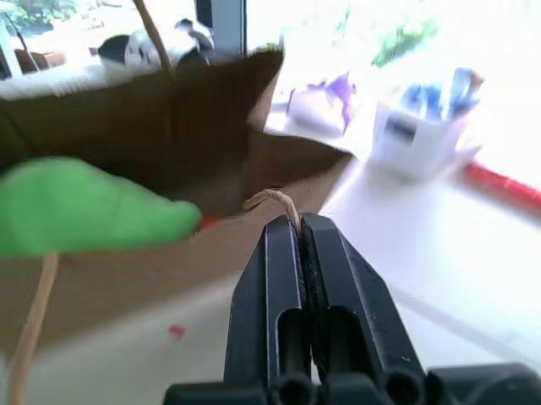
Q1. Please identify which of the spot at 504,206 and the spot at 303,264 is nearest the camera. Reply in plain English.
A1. The closer one is the spot at 303,264.

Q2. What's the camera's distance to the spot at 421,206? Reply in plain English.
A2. 36.8 centimeters, roughly.

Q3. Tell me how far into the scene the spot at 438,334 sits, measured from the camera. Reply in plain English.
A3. The camera is 24.6 centimeters from the spot at 438,334.

